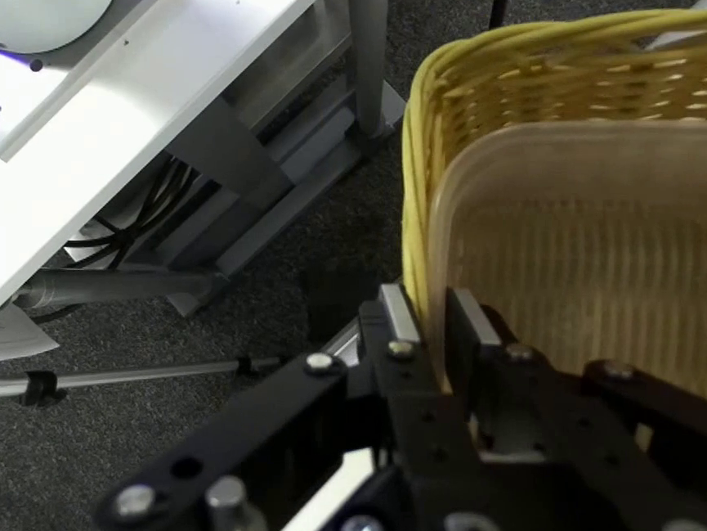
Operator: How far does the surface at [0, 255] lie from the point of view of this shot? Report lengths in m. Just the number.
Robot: 0.415
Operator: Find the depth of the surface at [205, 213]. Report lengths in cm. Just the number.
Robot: 108.9
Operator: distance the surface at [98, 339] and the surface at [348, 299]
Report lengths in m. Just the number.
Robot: 0.543
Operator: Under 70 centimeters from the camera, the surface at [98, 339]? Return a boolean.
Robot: False
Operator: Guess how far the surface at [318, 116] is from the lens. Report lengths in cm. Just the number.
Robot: 109.8
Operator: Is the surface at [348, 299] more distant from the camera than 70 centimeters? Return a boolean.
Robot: True
